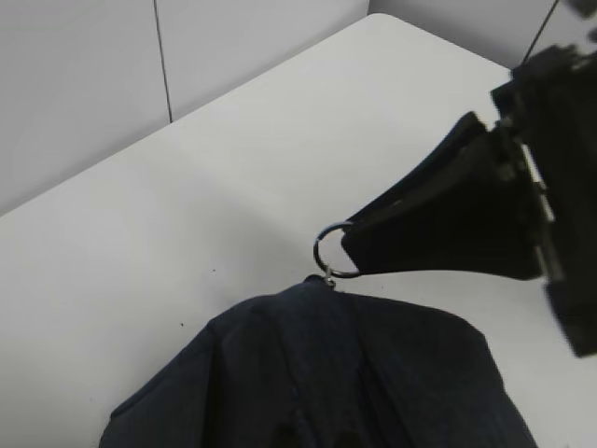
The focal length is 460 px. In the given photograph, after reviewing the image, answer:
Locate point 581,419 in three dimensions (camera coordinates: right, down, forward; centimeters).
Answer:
(20.1, 15.0, 32.8)

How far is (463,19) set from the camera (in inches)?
26.49

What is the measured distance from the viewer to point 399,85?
0.585 m

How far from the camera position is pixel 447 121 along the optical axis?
1.775 feet

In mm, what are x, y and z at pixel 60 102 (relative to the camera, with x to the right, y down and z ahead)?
(-200, -89, 388)

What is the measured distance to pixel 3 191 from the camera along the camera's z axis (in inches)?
15.67

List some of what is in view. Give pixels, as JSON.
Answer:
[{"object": "fabric", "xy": [327, 373]}]

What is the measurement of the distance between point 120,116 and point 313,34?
1.049 ft

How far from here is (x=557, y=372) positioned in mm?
350

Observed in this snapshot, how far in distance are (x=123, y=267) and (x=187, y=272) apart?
0.053 m

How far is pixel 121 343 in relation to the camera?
0.344m

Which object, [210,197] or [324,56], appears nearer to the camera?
[210,197]

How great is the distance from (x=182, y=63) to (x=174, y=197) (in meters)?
0.141

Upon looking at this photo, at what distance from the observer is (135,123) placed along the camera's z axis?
18.53 inches

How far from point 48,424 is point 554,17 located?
68.4 centimetres

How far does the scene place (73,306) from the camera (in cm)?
35.6

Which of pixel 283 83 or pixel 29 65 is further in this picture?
pixel 283 83
